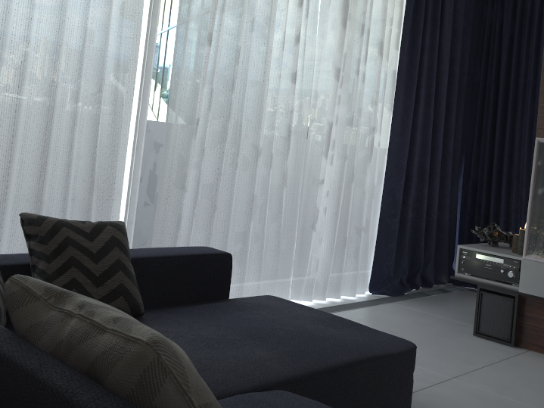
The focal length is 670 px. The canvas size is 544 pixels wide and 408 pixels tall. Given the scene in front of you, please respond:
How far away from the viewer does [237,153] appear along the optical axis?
149 inches

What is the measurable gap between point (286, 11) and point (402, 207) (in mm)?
1935

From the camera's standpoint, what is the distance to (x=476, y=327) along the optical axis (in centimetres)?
409

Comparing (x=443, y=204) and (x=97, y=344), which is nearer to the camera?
(x=97, y=344)

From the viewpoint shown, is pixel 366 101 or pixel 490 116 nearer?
pixel 366 101

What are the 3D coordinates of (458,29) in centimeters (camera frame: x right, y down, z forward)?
(153, -143, 535)

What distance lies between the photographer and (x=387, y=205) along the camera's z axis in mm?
4948

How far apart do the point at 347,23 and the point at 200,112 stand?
4.70 feet

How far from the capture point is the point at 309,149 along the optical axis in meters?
4.25

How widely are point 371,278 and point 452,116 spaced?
151cm

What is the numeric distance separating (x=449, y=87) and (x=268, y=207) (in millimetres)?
2197

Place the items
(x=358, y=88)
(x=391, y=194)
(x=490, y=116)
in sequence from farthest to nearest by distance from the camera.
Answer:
(x=490, y=116), (x=391, y=194), (x=358, y=88)

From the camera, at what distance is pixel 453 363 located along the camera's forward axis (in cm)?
351

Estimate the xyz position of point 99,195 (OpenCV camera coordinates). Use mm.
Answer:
(-838, -43, 3275)

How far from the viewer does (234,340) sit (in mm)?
2317

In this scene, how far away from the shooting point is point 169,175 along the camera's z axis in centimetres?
351

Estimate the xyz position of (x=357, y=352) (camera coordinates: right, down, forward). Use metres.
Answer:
(0.30, 0.51, 2.44)

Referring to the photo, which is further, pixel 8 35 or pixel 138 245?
pixel 138 245

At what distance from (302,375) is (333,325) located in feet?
2.14

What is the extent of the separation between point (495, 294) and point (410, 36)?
2.01 m

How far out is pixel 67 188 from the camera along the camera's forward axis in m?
3.10

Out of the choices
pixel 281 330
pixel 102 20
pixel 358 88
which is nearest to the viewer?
pixel 281 330

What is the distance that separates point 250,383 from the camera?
2.02m
